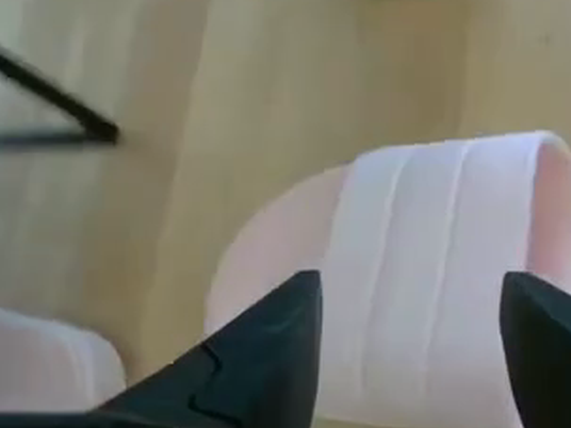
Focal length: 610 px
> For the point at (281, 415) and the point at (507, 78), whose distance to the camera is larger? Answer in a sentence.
The point at (507, 78), it's more distant.
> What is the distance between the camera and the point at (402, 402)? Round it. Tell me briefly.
Roughly 20 centimetres from the viewpoint.
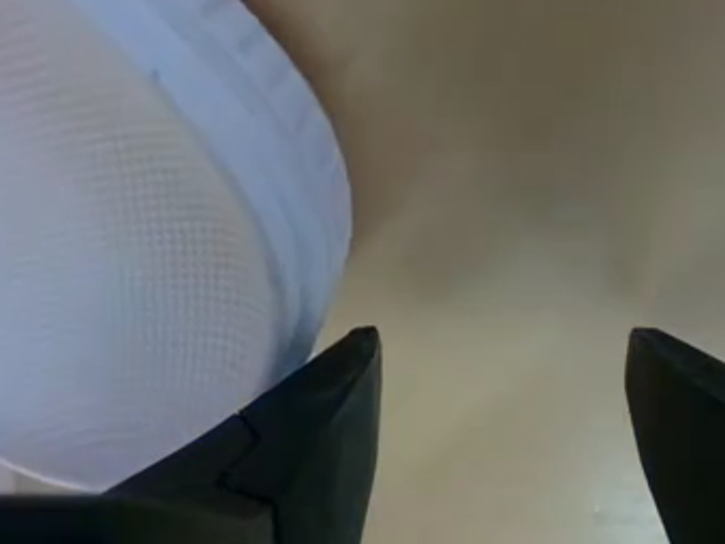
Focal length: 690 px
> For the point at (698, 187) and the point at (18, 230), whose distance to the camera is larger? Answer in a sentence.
The point at (18, 230), it's more distant.
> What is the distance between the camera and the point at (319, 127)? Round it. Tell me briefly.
Roughly 10 centimetres from the viewpoint.
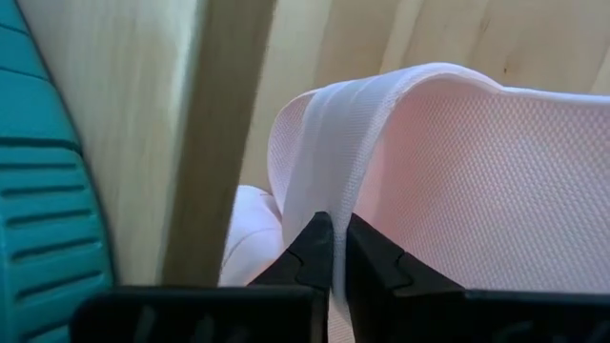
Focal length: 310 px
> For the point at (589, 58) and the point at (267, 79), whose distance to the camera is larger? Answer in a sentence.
The point at (267, 79), it's more distant.
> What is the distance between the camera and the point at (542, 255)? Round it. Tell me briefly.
Roughly 13 centimetres from the viewpoint.
